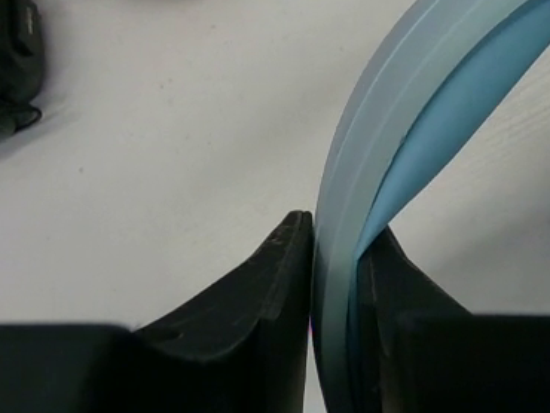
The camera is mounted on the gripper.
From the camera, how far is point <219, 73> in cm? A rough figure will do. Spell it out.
forty-four centimetres
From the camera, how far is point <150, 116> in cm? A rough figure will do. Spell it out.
forty-five centimetres
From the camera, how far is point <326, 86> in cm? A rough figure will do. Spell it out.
forty-one centimetres
